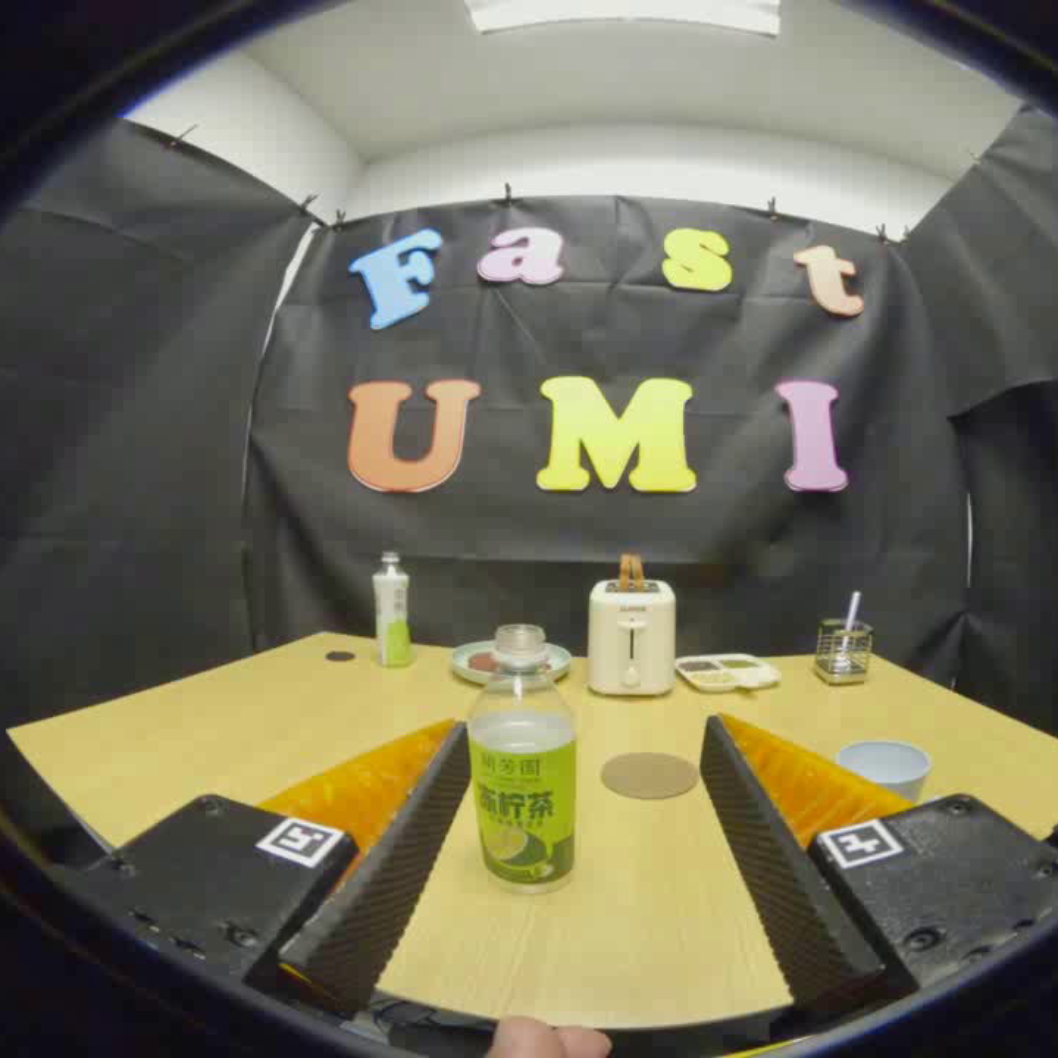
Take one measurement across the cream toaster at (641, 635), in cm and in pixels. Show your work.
Actual span ~ 11.9 cm
Edges: (589, 635), (675, 635)
Span in pixels = 675 - 589 = 86 px
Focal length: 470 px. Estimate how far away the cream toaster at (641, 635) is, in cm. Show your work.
Depth = focal length * actual span / span in pixels = 470 * 11.9 / 86 = 65.0 cm
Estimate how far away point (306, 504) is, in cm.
89.1
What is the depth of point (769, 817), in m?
0.08
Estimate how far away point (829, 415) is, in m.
1.00
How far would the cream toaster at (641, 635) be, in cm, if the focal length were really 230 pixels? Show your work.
Depth = focal length * actual span / span in pixels = 230 * 11.9 / 86 = 31.8 cm
